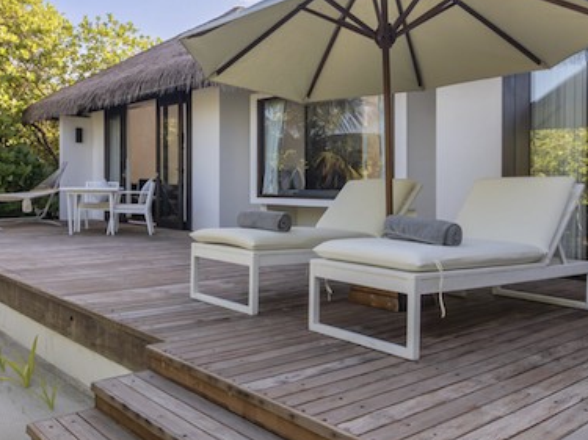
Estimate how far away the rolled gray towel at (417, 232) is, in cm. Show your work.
Edge pixels: (383, 224), (462, 236)
Actual size ~ 38.6 cm
Apparent size = sqrt((462 - 383)**2 + (236 - 224)**2) = 80 px
Focal length ~ 580 px
Depth = focal length * actual size / apparent size = 580 * 38.6 / 80 = 279.9 cm
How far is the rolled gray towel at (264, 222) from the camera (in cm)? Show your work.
Edge pixels: (236, 218), (292, 222)
Actual size ~ 32.7 cm
Apparent size = sqrt((292 - 236)**2 + (222 - 218)**2) = 56 px
Depth = focal length * actual size / apparent size = 580 * 32.7 / 56 = 338.7 cm
